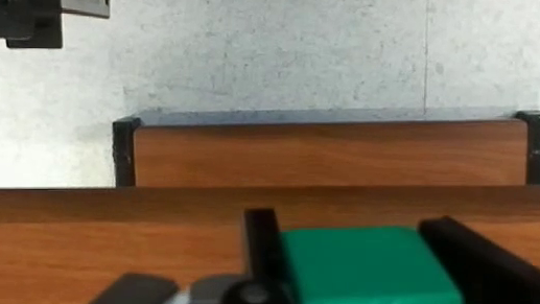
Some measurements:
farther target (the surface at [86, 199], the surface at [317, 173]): surface at [317, 173]
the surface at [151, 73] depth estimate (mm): 1033
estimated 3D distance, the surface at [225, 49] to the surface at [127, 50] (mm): 133
